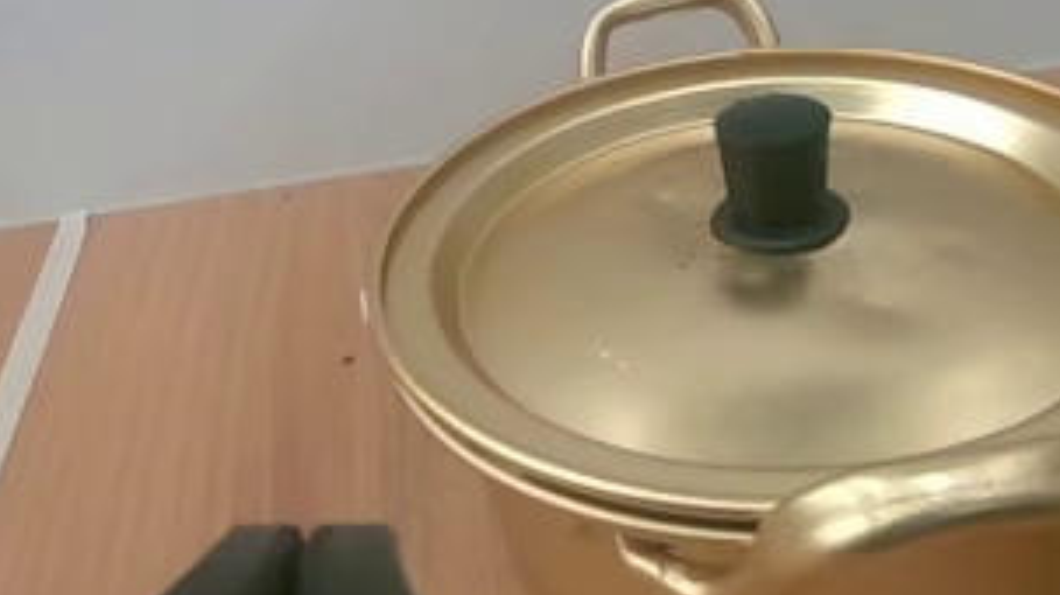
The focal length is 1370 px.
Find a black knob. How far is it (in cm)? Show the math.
Location: (774, 176)
Opposite edges: (780, 96), (780, 253)
Size in pixels = 253 - 96 = 157 px
Physical size ≈ 3.2 cm
Depth = focal length · physical size / size in pixels = 1370 · 3.2 / 157 = 27.9 cm
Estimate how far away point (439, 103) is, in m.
0.488
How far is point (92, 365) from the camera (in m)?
0.420
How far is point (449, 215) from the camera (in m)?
0.314
